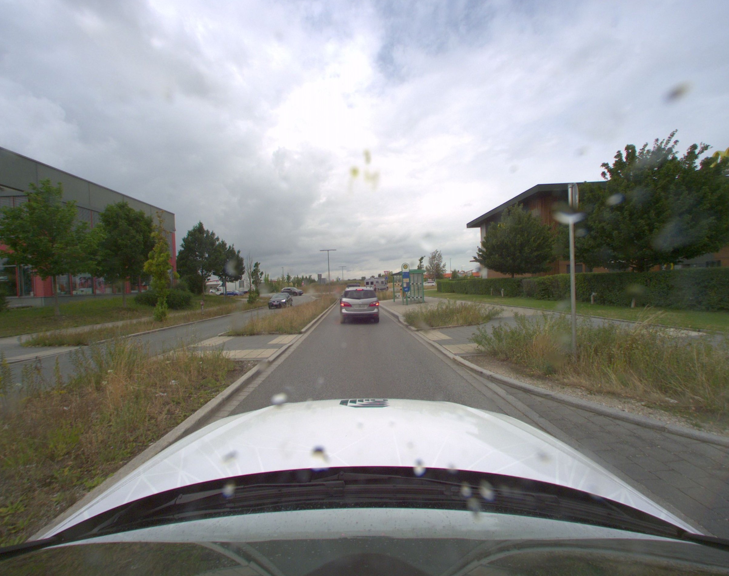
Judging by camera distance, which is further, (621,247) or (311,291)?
(311,291)

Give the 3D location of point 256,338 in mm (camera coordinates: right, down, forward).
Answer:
(-3525, 1620, 9512)

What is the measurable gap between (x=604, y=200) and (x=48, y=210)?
2783 centimetres

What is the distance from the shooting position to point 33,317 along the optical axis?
1664cm

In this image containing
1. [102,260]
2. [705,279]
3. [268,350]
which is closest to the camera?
[268,350]

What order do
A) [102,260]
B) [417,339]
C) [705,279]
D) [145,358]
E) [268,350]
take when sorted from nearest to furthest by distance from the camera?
[145,358]
[268,350]
[417,339]
[705,279]
[102,260]

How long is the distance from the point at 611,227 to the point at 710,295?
11.2ft

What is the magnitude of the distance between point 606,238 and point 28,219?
1106 inches

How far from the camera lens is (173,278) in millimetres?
16340

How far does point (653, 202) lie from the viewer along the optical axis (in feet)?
35.5

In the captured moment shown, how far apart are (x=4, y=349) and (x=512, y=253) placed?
2521 centimetres

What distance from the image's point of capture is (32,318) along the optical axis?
1636 centimetres

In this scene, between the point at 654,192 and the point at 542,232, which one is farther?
the point at 542,232

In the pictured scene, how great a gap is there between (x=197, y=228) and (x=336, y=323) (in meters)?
29.6

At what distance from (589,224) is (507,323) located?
30.5ft

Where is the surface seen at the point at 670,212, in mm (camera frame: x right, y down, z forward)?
(10311, -2493, 10131)

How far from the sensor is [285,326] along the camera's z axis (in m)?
10.6

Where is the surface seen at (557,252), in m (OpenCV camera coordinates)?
(8.53, -1.55, 13.22)

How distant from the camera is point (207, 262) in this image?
114ft

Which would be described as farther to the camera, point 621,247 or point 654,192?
point 621,247

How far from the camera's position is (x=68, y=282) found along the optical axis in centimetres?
2506

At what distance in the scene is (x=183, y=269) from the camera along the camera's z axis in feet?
107

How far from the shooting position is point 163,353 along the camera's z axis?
18.7 ft
